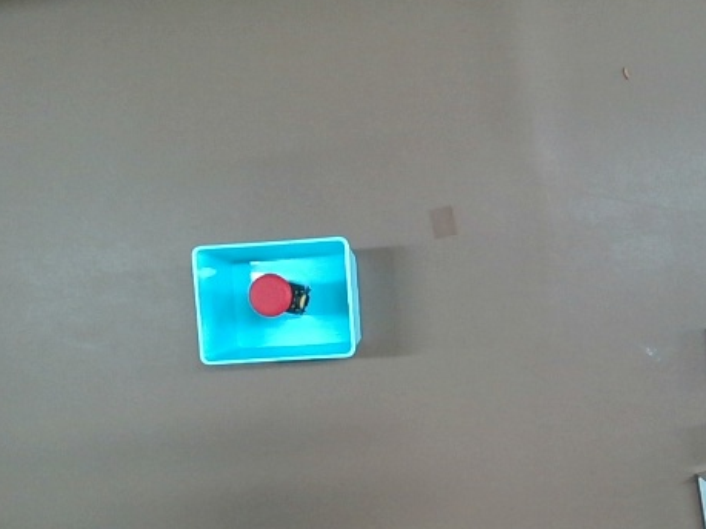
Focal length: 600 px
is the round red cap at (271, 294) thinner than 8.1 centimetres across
yes

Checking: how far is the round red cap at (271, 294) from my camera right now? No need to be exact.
Around 53 centimetres.

